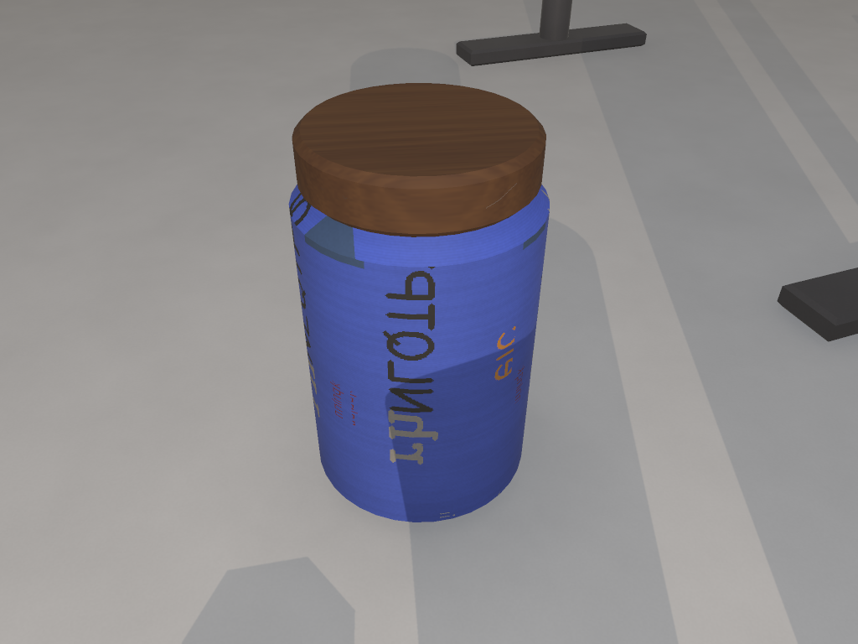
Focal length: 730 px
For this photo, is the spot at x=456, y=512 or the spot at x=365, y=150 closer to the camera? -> The spot at x=365, y=150
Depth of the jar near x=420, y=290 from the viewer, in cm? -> 16.9 centimeters
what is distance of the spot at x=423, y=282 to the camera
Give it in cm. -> 16.8 centimeters
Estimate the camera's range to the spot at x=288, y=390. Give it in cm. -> 27.5 centimeters
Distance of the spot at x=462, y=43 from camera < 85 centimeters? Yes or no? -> Yes
